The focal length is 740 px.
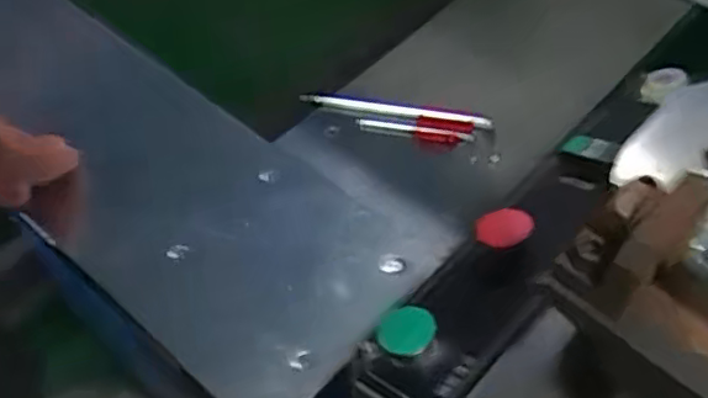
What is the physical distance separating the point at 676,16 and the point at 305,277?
1.676 feet

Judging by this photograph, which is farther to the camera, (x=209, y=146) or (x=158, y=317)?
(x=209, y=146)

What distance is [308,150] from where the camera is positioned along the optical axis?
0.789 meters

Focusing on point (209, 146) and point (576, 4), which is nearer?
point (209, 146)

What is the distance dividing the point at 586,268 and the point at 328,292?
0.378 m

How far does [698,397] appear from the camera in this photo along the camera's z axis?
1.098 feet

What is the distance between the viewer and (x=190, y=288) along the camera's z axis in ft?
2.320

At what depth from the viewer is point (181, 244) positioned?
72.8 centimetres

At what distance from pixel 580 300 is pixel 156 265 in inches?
18.65

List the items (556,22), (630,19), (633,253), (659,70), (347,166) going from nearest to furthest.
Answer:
(633,253) < (659,70) < (347,166) < (630,19) < (556,22)

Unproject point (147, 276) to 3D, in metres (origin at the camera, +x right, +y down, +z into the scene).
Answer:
(-0.199, 0.075, 0.713)

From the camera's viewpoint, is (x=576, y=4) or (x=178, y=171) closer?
(x=178, y=171)

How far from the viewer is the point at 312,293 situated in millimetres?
701

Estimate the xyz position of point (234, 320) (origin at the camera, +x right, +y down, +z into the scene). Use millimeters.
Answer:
(-110, 113, 687)

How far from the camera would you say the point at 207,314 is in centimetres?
69.1

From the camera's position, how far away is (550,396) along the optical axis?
0.471 metres

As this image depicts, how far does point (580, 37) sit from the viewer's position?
0.913m

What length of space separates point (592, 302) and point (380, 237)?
38.1cm

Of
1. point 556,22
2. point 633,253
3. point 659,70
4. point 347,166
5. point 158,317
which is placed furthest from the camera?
point 556,22

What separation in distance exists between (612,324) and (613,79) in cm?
58.9

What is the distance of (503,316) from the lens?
0.506 meters

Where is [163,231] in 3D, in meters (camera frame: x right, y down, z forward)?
(-0.191, 0.032, 0.743)

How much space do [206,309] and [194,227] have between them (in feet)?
0.314
